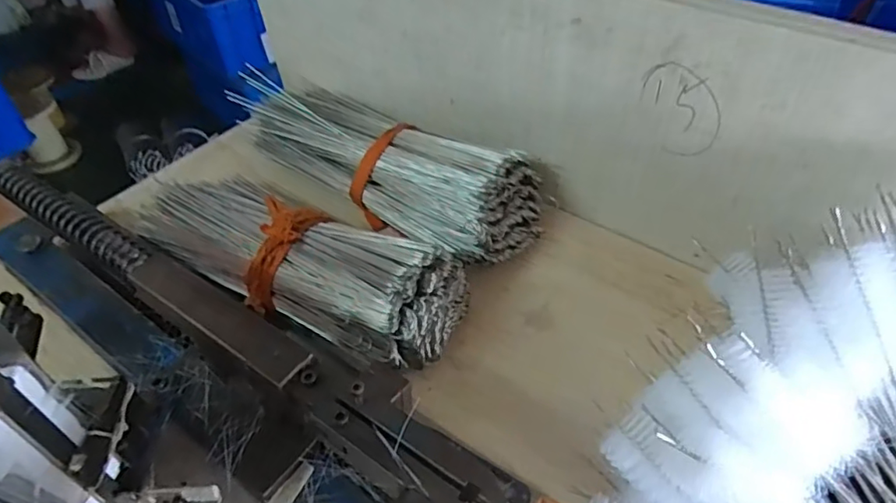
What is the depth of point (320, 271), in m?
0.54
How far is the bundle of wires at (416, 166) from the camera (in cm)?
67.0
